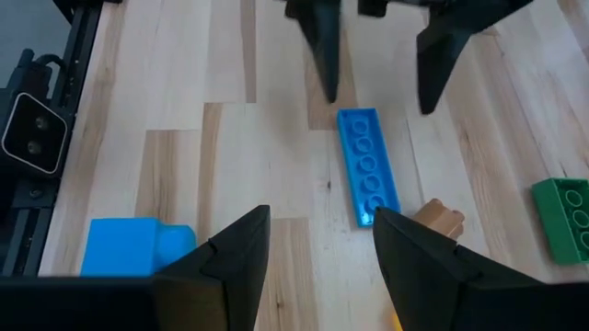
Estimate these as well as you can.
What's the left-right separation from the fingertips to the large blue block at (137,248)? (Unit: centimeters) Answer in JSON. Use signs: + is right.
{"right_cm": -10.4}
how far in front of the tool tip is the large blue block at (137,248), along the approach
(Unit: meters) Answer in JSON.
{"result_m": 0.051}
